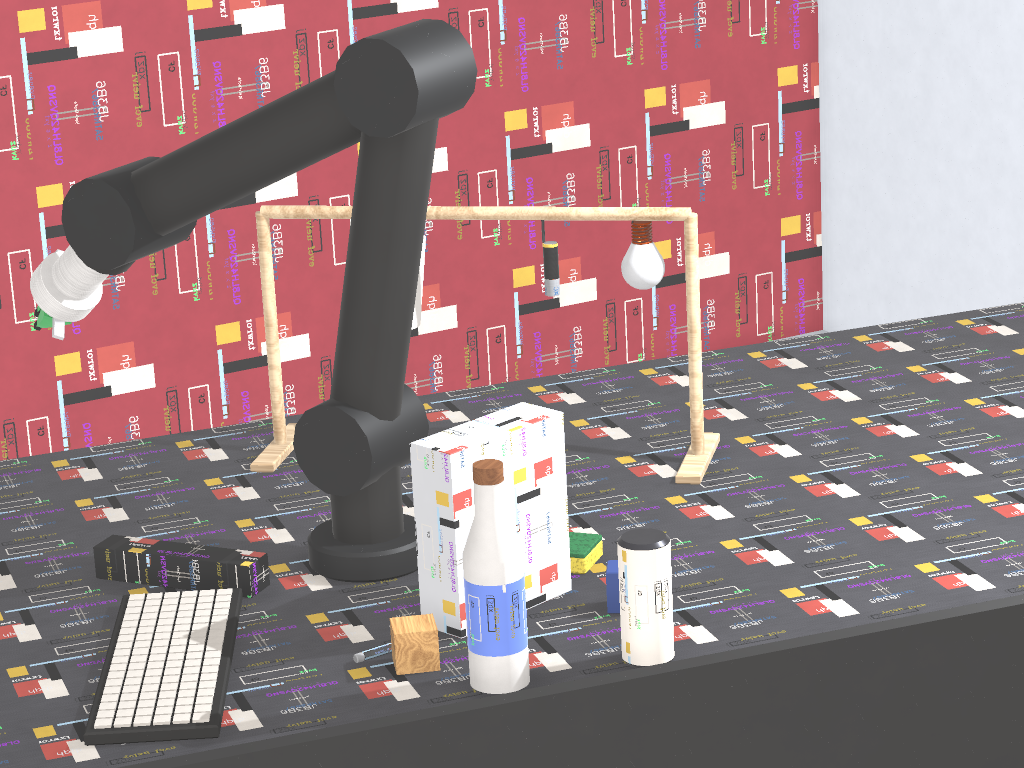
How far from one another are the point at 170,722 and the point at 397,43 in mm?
724

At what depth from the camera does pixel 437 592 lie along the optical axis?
9.244 ft

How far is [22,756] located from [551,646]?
55.2cm

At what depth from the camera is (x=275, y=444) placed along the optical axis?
3408 millimetres

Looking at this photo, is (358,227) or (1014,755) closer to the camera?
(1014,755)

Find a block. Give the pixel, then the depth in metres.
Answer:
(415, 644), 2.722 metres

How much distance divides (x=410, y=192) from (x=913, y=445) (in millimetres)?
816

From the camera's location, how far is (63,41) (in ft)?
19.13

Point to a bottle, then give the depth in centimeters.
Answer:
(494, 589), 263.9 centimeters

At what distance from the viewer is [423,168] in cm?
283.6

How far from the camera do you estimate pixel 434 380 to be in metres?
6.48

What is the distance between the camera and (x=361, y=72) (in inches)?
109.50

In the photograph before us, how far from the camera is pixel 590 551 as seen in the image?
2.97m

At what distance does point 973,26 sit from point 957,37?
0.07 metres

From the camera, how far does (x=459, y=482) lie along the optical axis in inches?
108.85

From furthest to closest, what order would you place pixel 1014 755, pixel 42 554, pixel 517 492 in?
pixel 42 554 → pixel 517 492 → pixel 1014 755

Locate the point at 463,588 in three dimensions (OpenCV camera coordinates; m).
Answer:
(-0.050, 0.212, 2.798)

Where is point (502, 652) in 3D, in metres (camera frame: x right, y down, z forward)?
(-0.009, 0.265, 2.659)

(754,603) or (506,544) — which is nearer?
(506,544)
